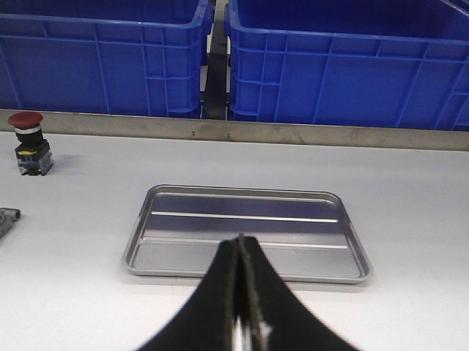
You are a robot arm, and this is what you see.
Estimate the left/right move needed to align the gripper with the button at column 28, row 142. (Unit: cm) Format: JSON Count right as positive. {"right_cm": -26.1}
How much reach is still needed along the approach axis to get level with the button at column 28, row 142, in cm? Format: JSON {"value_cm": 33.9}
